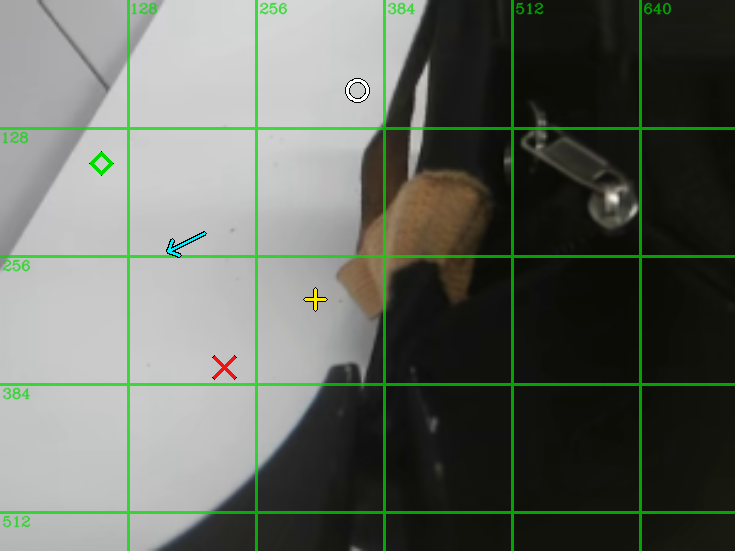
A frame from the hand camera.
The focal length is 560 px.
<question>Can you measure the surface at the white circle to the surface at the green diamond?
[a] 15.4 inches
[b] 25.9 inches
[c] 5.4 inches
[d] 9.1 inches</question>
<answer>d</answer>
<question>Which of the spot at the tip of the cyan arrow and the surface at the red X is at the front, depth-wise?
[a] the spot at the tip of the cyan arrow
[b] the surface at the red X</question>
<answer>b</answer>
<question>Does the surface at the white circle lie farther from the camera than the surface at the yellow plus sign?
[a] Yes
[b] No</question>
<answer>a</answer>
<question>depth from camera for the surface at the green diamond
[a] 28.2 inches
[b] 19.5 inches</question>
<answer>b</answer>
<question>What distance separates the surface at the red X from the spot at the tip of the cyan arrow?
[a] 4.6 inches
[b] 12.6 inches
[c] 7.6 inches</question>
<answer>a</answer>
